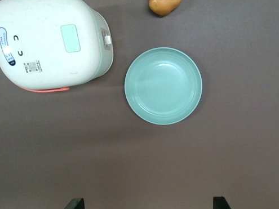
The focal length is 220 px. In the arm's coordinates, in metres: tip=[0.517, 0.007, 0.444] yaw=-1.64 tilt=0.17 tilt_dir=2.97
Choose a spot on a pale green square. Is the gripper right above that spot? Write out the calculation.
Pale green square: at (72, 38)
Going straight down, the gripper lands at: (164, 92)
Gap right in the picture: about -0.152 m
Gap up in the picture: about 0.126 m
Picture right, in the arm's axes = (cos(yaw), sin(yaw)) = (cos(-1.64), sin(-1.64)) = (-0.069, -0.998)
Picture up, in the arm's axes = (-sin(yaw), cos(yaw)) = (0.998, -0.069)
Move = gap right * picture right + gap up * picture up = -0.152 * (-0.069, -0.998) + 0.126 * (0.998, -0.069) = (0.136, 0.143) m
New position = tip + move = (0.517, 0.007) + (0.136, 0.143) = (0.653, 0.150) m
Distance to move = sqrt(0.136^2 + 0.143^2) = 0.197 m
Lined up (within 0.02 m)? 0.197 >= 0.02, so no
